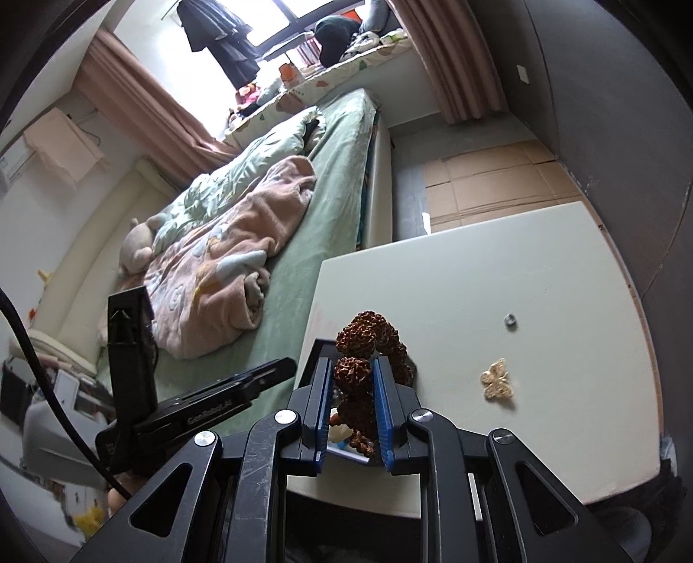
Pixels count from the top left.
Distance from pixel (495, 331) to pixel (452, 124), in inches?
It comes to 65.0 in.
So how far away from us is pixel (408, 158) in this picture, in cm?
136.6 cm from the camera.
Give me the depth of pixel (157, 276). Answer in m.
It's roughly 1.043 m from the lens.
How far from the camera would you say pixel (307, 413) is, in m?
The depth is 0.082 m.
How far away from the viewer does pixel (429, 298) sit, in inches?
Its depth is about 12.6 in.
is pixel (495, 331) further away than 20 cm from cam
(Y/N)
Y
